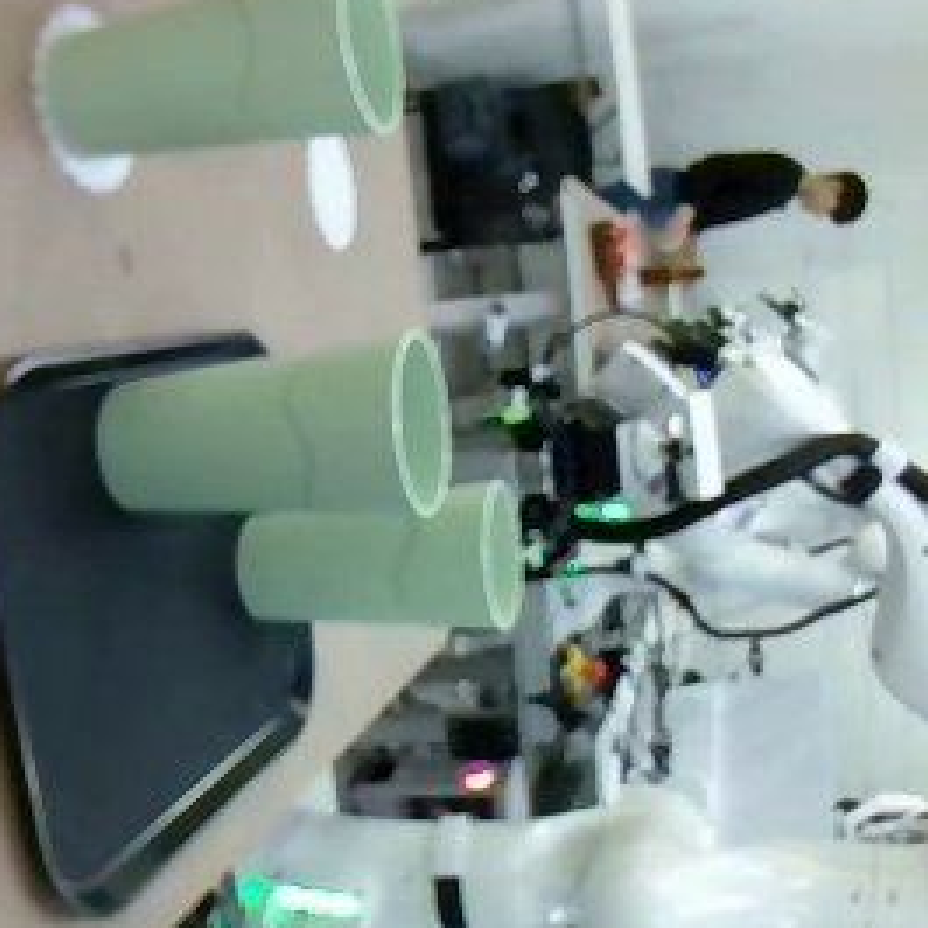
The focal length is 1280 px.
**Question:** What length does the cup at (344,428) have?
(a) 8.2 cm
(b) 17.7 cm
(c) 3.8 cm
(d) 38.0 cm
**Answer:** b

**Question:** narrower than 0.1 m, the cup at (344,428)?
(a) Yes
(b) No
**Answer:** a

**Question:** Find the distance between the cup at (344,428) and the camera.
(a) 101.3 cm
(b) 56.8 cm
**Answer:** b

